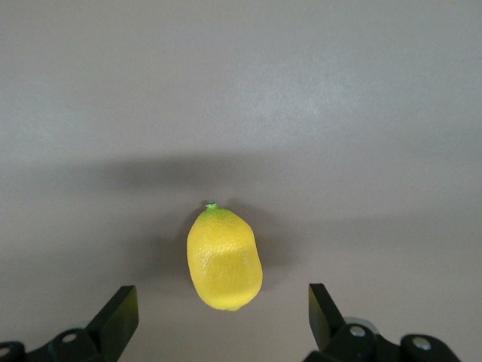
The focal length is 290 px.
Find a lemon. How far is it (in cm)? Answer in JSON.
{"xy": [224, 258], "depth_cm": 22.0}
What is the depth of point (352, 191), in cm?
26.8
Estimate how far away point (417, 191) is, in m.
0.267
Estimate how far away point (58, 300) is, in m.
0.287
